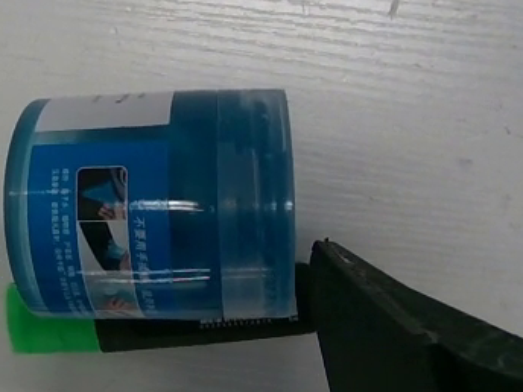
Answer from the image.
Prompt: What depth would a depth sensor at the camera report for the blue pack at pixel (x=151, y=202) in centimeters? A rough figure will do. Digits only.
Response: 14

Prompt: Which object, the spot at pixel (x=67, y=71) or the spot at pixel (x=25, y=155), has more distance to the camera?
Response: spot at pixel (x=67, y=71)

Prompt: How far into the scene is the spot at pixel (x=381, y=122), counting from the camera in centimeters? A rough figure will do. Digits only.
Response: 20

